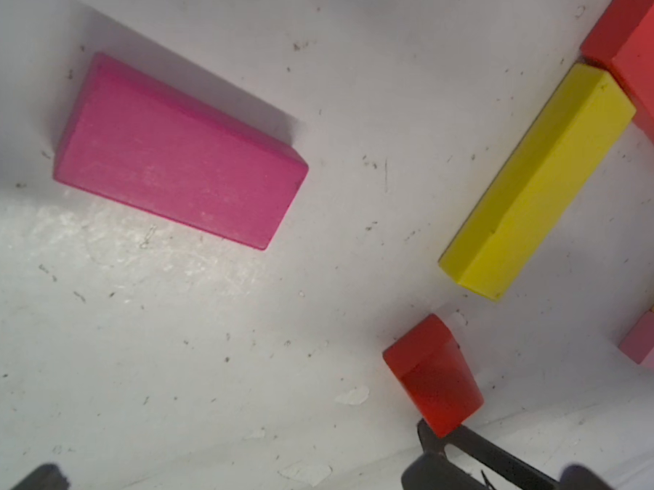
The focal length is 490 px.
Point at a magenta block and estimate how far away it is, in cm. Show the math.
Pixel: (156, 151)
Edges: (71, 114), (291, 202)
Apparent size = √((291 − 71)² + (202 − 114)²) = 237 px
Actual size ≈ 5.9 cm
Depth = focal length × actual size / apparent size = 490 × 5.9 / 237 = 12.2 cm
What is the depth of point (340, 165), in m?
0.16
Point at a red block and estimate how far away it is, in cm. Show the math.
Pixel: (427, 362)
Edges: (408, 394), (463, 357)
Apparent size = √((463 − 408)² + (394 − 357)²) = 66 px
Actual size ≈ 2.9 cm
Depth = focal length × actual size / apparent size = 490 × 2.9 / 66 = 21.5 cm
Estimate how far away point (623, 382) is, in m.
0.34
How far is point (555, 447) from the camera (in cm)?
34.2
